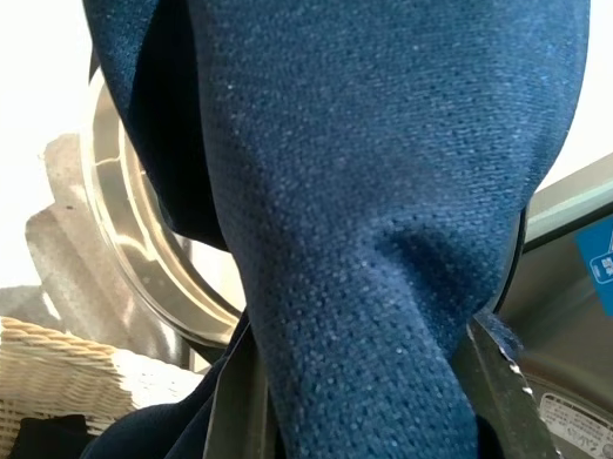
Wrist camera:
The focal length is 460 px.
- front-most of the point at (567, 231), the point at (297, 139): The point at (297, 139)
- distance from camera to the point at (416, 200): 6.3 centimetres
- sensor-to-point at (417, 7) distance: 6.6 centimetres
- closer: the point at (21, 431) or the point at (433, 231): The point at (433, 231)
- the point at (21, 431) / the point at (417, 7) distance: 35.3 centimetres
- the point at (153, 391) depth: 32.0 centimetres
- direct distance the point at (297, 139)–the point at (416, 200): 1.9 centimetres
